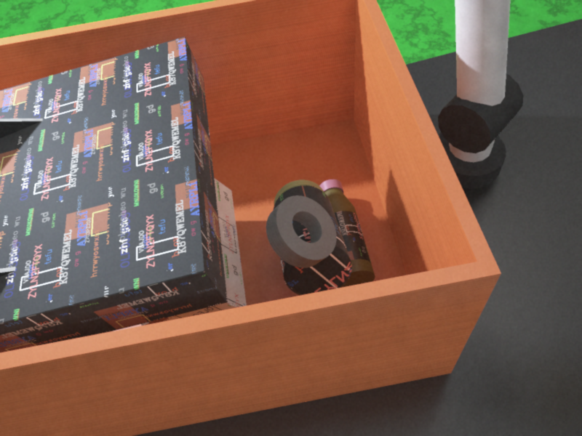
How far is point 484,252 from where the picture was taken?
387 millimetres

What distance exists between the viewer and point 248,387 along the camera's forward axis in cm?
48.6

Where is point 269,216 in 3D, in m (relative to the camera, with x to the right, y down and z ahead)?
(-0.020, -0.001, 0.479)

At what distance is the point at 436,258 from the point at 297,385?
0.179 meters

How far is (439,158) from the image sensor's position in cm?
44.2

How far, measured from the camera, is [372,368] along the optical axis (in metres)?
0.500

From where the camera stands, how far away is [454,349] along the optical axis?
19.55 inches

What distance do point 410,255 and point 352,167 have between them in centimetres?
18.6

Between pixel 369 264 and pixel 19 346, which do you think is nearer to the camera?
pixel 19 346

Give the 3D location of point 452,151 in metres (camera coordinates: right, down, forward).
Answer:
(0.209, -0.086, 0.681)

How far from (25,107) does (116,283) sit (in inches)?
10.05

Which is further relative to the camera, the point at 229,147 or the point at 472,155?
the point at 229,147

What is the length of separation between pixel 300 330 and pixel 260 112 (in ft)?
1.349

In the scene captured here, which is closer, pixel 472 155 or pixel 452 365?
pixel 452 365

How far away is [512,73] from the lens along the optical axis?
80.7 cm

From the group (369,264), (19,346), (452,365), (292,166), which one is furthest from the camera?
(292,166)

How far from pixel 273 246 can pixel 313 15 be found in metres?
0.311

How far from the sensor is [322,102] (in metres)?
0.739

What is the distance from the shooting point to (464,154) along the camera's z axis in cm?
66.4

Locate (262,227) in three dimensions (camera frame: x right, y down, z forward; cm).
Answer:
(-3.7, 1.3, 68.0)

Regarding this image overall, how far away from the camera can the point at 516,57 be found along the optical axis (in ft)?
2.713

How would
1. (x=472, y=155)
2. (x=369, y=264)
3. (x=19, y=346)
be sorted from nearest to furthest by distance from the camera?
(x=19, y=346)
(x=369, y=264)
(x=472, y=155)

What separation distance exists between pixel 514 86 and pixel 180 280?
0.458 meters
